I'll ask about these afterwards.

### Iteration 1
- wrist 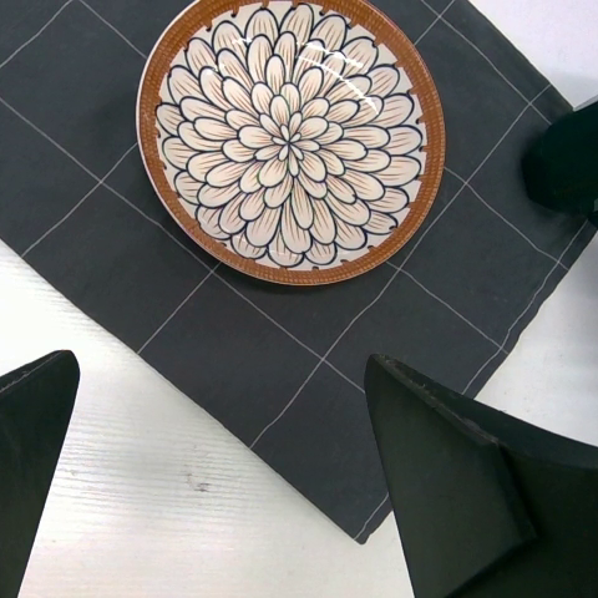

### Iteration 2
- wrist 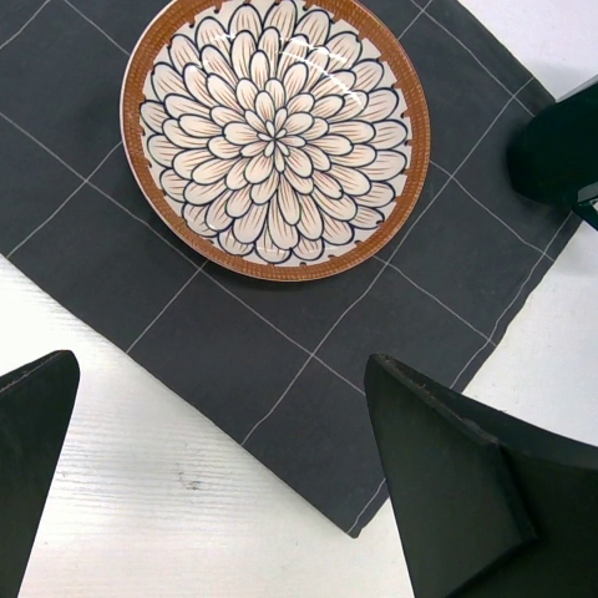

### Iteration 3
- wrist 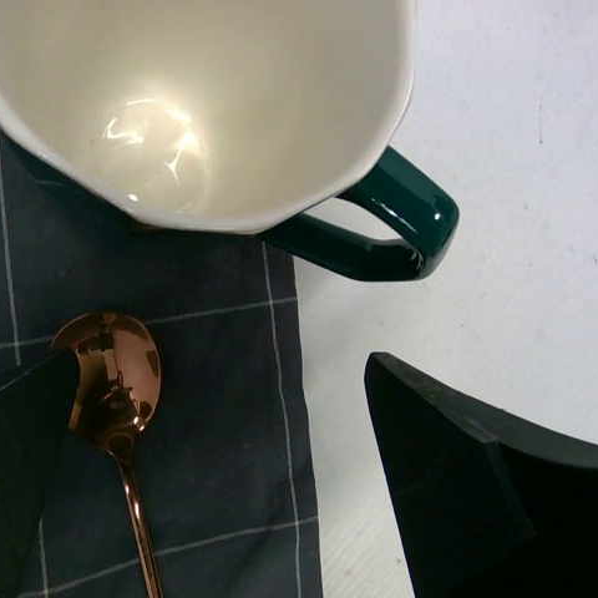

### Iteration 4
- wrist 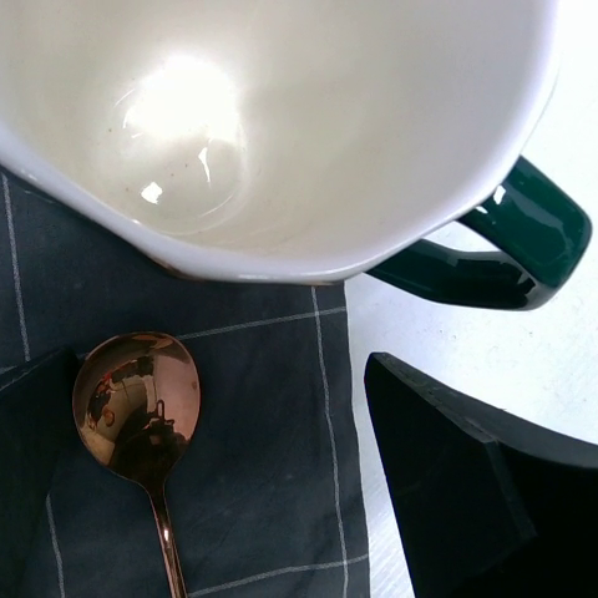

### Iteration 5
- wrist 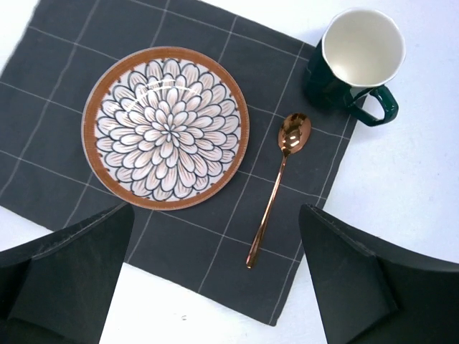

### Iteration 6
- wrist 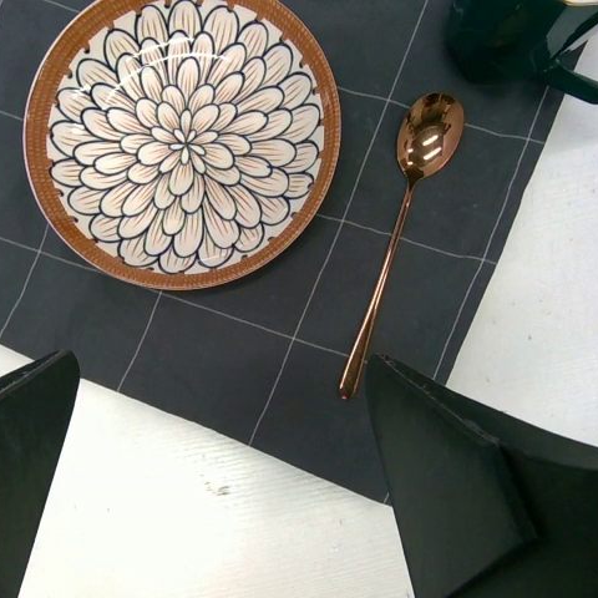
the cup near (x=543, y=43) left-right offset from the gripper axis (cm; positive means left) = -17
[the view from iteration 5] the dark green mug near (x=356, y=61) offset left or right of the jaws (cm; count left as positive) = -14
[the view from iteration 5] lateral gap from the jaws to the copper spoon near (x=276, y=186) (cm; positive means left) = -7
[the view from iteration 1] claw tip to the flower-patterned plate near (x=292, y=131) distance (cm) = 24
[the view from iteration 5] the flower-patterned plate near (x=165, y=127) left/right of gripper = left
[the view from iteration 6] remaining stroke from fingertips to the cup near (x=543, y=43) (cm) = 20
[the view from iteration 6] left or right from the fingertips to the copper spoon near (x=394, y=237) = right
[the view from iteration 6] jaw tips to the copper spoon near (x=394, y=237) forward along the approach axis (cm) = 16
